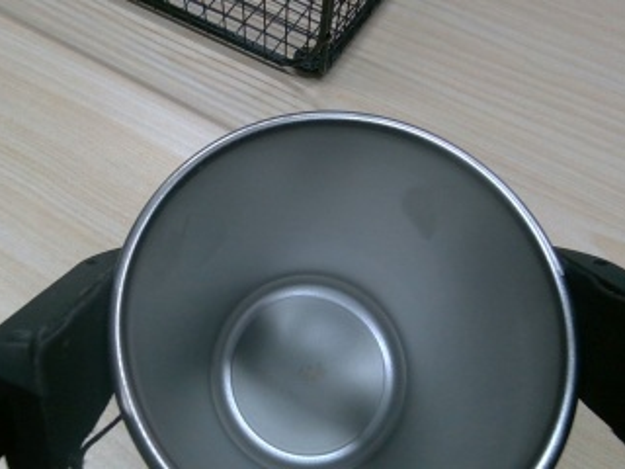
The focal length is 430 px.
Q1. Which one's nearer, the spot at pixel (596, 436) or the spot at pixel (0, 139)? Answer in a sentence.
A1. Comparing the spot at pixel (596, 436) and the spot at pixel (0, 139), the smaller distance from the camera belongs to the spot at pixel (596, 436).

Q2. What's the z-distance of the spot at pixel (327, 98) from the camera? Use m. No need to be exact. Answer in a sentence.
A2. The spot at pixel (327, 98) lies at roughly 0.24 metres from the camera.

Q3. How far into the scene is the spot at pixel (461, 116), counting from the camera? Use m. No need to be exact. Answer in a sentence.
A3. The range from the camera to the spot at pixel (461, 116) is 0.24 metres.

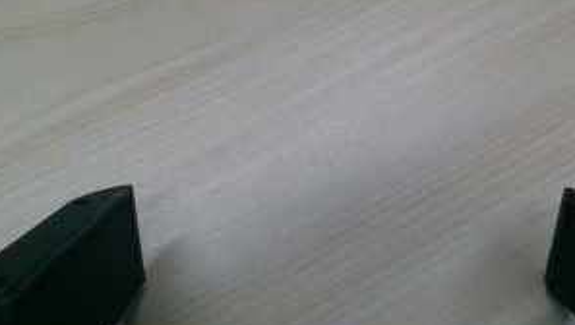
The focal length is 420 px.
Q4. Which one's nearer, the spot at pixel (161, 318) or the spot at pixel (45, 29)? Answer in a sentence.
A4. Comparing the spot at pixel (161, 318) and the spot at pixel (45, 29), the smaller distance from the camera belongs to the spot at pixel (161, 318).

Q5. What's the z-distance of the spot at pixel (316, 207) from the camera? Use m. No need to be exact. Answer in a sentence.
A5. The spot at pixel (316, 207) lies at roughly 0.11 metres from the camera.

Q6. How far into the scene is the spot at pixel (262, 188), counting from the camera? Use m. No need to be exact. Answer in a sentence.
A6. The range from the camera to the spot at pixel (262, 188) is 0.12 metres.

